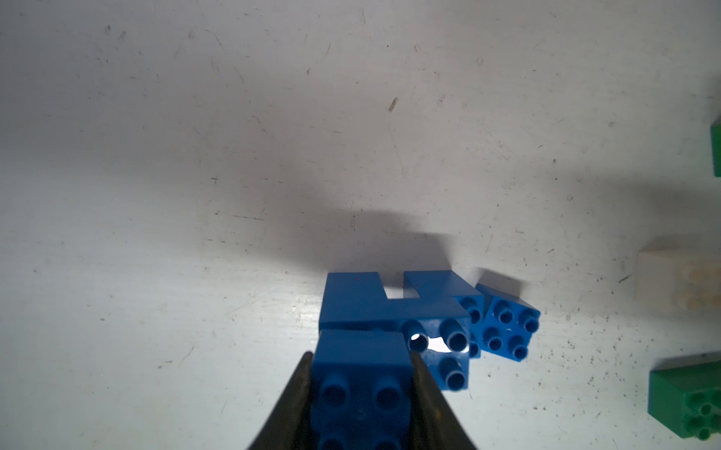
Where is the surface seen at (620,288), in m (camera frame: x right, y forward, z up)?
(0.173, 0.167, -0.043)

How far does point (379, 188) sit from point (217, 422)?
0.18 m

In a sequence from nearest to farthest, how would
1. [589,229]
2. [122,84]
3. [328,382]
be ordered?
[328,382] → [122,84] → [589,229]

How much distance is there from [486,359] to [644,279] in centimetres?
11.1

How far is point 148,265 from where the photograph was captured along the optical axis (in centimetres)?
14.9

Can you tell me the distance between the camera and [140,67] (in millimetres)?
138

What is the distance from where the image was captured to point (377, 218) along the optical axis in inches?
6.03

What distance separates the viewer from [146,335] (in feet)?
0.51

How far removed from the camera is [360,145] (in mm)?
148

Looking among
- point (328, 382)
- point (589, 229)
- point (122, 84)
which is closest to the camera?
point (328, 382)

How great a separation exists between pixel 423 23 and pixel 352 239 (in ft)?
0.40

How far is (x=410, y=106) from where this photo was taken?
0.480ft

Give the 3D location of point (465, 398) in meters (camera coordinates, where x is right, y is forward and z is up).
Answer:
(0.073, 0.172, -0.114)

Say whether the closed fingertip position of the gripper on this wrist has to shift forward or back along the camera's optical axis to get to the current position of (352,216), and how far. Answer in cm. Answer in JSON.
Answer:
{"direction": "forward", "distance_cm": 5.7}

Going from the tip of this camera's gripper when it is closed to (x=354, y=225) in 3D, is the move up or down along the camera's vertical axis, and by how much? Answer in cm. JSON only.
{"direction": "up", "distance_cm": 4.7}

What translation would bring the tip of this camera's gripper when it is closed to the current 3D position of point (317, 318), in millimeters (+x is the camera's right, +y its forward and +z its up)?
(-26, 64, -8)

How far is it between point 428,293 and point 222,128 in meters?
0.14

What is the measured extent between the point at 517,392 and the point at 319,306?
14.8 cm

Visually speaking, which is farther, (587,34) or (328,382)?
(587,34)

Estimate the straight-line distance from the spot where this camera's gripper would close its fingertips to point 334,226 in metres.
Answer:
0.08

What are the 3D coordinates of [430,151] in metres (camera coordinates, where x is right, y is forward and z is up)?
(0.042, 0.150, 0.038)

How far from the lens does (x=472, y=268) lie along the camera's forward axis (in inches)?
6.30

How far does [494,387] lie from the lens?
17.2 centimetres

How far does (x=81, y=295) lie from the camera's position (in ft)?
0.49

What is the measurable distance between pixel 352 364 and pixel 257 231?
0.10 metres

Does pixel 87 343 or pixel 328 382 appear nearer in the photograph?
pixel 328 382

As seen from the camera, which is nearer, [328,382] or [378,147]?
[328,382]
